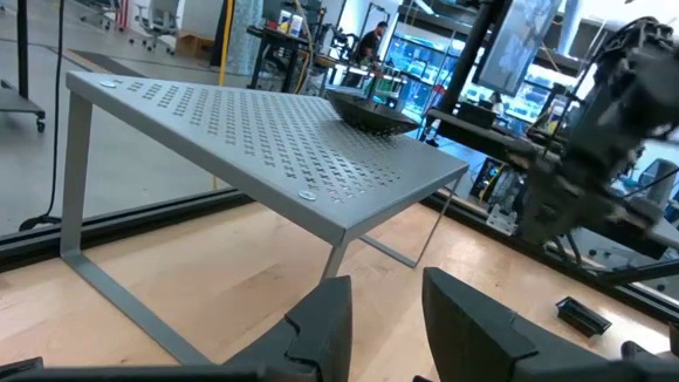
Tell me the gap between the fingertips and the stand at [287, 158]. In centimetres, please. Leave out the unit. 14.9
